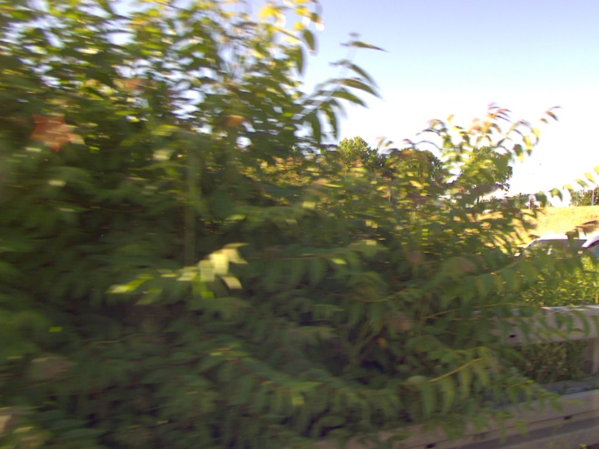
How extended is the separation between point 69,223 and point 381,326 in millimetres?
1301

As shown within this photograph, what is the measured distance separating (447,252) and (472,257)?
175 millimetres

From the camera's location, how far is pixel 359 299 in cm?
208

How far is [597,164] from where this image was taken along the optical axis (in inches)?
93.2

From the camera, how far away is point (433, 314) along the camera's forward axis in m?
2.34

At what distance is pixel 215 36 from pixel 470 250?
1306 millimetres

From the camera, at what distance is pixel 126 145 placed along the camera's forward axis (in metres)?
1.89

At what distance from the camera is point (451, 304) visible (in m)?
2.25

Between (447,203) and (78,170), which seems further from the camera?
(447,203)

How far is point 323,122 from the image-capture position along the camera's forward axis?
2009 mm

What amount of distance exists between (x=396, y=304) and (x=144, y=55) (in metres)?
1.40

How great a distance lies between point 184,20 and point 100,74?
1.15ft

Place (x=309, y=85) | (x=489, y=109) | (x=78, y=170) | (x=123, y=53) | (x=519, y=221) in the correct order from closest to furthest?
(x=78, y=170)
(x=309, y=85)
(x=123, y=53)
(x=519, y=221)
(x=489, y=109)

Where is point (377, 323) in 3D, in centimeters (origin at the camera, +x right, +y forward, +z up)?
(34, 230, -41)

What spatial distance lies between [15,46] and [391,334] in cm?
183

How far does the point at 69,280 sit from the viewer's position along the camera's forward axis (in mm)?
1889

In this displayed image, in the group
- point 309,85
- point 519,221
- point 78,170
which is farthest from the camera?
point 519,221

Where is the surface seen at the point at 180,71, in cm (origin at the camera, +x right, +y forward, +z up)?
(-45, 214, 56)

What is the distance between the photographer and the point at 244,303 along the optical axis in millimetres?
1603

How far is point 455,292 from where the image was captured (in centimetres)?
237

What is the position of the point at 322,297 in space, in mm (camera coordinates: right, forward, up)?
(86, 1959, -252)

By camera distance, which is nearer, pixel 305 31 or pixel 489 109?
pixel 305 31

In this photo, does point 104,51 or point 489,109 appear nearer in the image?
point 104,51
